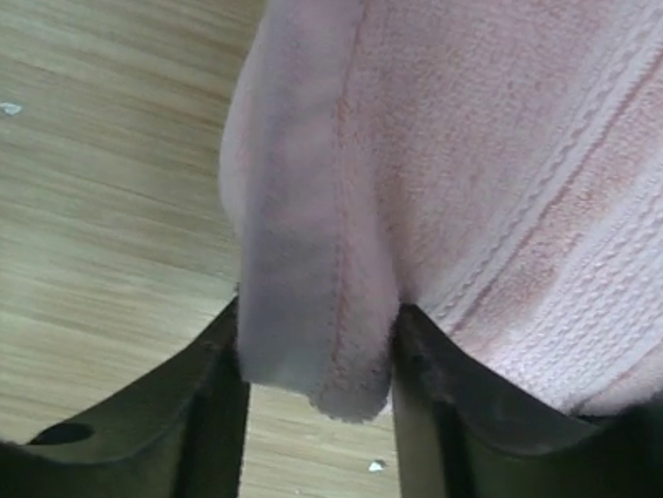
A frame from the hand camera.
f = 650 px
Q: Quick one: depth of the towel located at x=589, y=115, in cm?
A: Roughly 11.4 cm
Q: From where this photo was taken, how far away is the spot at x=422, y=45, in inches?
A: Roughly 4.2 in
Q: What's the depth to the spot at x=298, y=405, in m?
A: Roughly 0.177 m
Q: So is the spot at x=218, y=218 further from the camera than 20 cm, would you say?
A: No
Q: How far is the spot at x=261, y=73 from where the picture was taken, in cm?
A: Roughly 11.1 cm
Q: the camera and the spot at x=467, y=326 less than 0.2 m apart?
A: Yes
